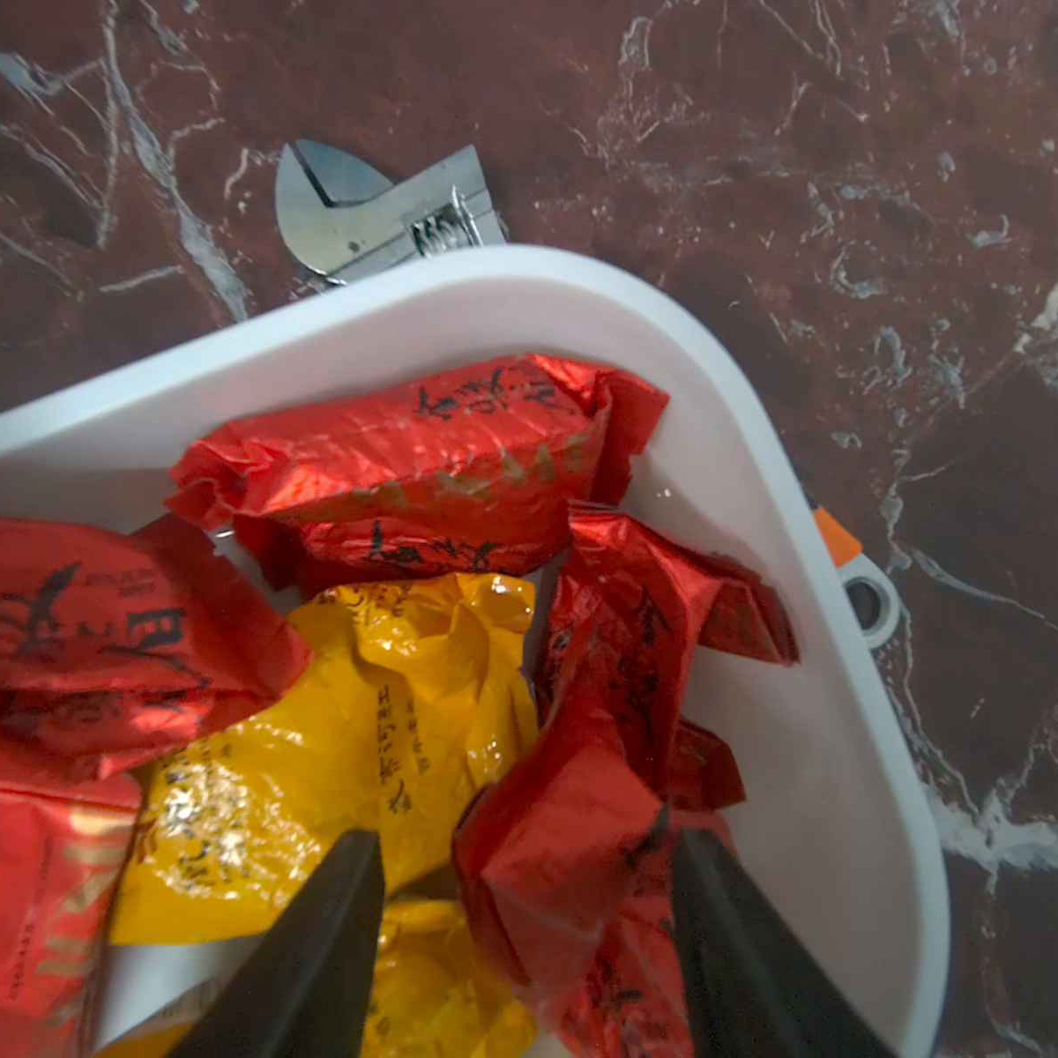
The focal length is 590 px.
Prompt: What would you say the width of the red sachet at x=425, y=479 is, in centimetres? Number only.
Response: 4.1

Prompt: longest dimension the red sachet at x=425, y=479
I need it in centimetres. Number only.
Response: 8.7

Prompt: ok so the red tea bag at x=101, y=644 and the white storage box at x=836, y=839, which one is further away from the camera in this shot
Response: white storage box

